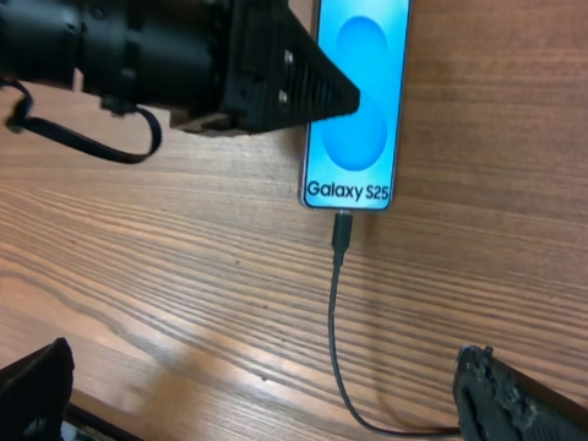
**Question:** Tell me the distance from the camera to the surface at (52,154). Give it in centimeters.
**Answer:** 40.9cm

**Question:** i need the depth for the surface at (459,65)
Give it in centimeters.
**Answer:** 26.1cm

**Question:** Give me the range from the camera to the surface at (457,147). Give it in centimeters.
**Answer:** 26.3cm

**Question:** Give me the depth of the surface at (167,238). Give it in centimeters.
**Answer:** 35.7cm

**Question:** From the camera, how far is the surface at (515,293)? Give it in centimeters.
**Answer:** 25.6cm

